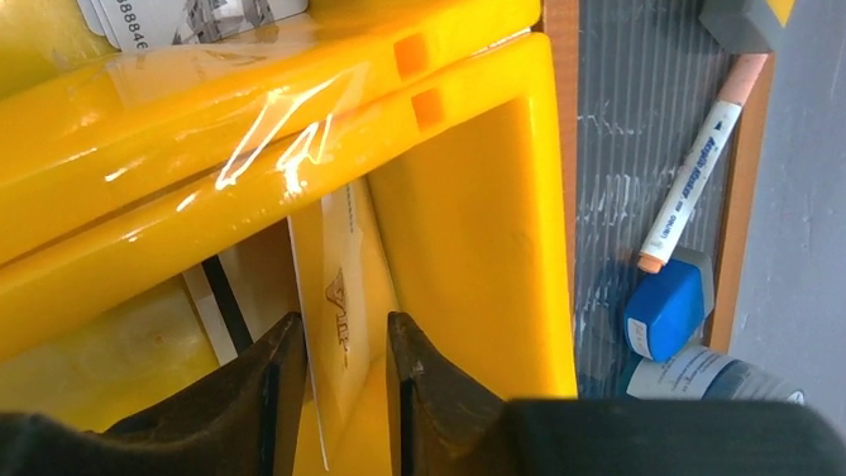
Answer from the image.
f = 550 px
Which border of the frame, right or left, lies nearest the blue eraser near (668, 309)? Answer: Right.
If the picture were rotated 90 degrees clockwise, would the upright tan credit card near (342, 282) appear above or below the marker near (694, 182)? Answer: Above.
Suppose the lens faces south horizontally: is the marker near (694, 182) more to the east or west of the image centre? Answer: West.
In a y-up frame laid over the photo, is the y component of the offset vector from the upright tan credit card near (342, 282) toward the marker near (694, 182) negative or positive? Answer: Positive.
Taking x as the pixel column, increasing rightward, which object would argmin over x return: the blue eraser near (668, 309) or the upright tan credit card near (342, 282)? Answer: The upright tan credit card.
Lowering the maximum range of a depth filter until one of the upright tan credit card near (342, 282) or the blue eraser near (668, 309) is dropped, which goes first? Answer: The blue eraser.
